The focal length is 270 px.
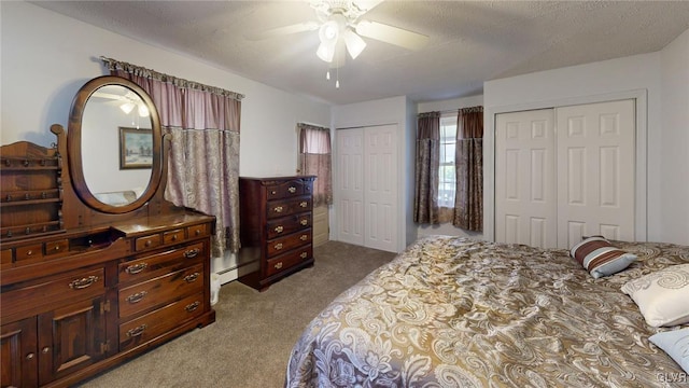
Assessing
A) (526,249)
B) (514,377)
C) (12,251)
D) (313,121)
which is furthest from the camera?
(313,121)

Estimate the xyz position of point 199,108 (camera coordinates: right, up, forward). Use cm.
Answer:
(-144, 85, 270)

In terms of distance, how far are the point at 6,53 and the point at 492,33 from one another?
337 cm

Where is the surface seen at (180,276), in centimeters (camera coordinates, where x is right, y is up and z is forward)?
(-125, -63, 207)

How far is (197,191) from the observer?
8.84ft

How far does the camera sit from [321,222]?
183 inches

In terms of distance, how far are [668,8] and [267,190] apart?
3.44m

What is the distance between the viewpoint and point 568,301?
1.36 meters

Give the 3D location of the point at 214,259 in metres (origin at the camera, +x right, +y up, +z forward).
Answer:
(-1.42, -0.71, 2.98)

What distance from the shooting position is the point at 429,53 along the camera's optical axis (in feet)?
8.25

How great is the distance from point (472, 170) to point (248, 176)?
9.98ft

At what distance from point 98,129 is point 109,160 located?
227 millimetres

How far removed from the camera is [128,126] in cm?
217

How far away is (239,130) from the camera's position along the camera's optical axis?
123 inches

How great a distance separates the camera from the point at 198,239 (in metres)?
2.18

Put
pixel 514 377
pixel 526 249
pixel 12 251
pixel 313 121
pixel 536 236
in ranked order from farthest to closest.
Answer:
pixel 313 121 > pixel 536 236 > pixel 526 249 > pixel 12 251 > pixel 514 377

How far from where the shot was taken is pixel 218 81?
292 centimetres

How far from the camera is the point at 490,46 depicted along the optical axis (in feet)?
7.84

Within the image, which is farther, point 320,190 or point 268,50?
point 320,190

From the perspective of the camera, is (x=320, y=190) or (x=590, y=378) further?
(x=320, y=190)

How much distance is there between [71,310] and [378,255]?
328cm

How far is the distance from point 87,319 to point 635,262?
3404mm

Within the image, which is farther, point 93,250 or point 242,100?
point 242,100
